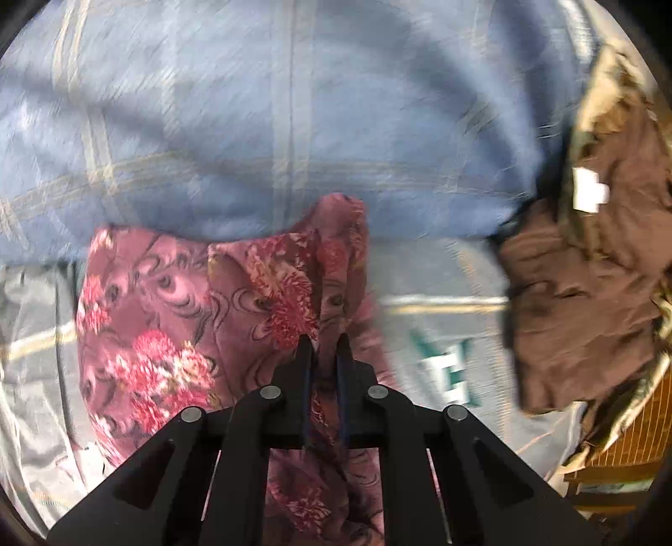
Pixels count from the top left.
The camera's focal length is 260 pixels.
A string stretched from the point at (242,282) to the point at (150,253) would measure 10 cm.
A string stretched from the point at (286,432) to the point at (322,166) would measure 19 cm.
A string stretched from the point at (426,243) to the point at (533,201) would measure 20 cm.
